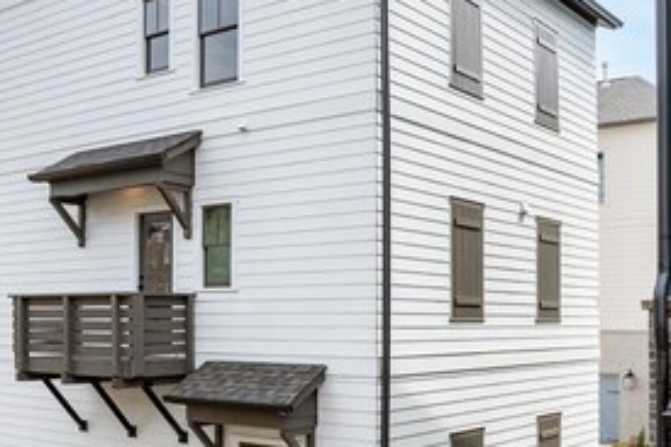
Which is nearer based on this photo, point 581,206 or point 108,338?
point 108,338

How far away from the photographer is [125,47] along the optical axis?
13411 mm

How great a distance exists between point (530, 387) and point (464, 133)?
14.5 ft

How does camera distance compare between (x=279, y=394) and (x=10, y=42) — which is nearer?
(x=279, y=394)

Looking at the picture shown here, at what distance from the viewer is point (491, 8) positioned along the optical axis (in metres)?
13.7

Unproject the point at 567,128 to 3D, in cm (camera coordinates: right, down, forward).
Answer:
(405, -167, 1623)

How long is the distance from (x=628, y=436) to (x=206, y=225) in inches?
718

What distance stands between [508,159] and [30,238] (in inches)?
307

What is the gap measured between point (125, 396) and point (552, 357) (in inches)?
283

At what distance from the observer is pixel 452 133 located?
12395mm

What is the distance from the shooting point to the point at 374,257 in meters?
10.6

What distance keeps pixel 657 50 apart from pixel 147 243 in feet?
25.4

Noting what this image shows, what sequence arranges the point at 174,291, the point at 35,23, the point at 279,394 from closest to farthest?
the point at 279,394 → the point at 174,291 → the point at 35,23

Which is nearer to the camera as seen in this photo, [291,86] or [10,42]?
[291,86]

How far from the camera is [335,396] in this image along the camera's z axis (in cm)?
1078

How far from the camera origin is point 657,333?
24.1ft

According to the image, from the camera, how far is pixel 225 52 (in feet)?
40.4

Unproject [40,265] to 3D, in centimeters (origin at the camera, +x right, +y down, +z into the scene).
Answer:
(-485, 68, 1410)

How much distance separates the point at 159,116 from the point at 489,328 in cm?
574

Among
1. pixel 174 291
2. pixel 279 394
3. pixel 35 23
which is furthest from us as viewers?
pixel 35 23

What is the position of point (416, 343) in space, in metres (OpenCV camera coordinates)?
(0.99, 1.51, 11.26)

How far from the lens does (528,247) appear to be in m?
14.6

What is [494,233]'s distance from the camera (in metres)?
13.5
